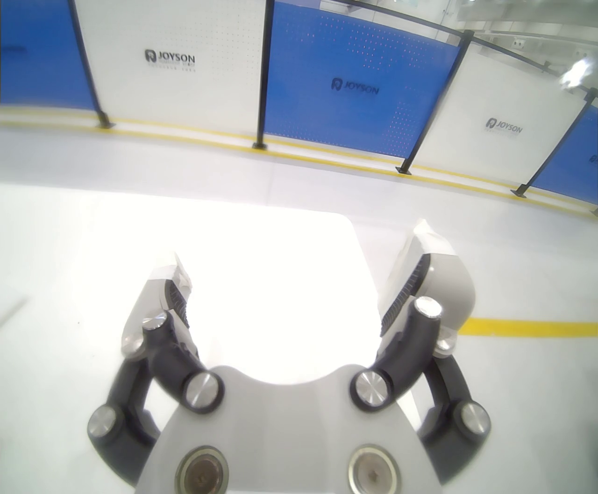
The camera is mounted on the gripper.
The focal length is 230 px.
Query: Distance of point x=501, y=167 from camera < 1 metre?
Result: No
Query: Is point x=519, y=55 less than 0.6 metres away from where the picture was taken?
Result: No
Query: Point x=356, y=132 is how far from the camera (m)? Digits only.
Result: 2.03
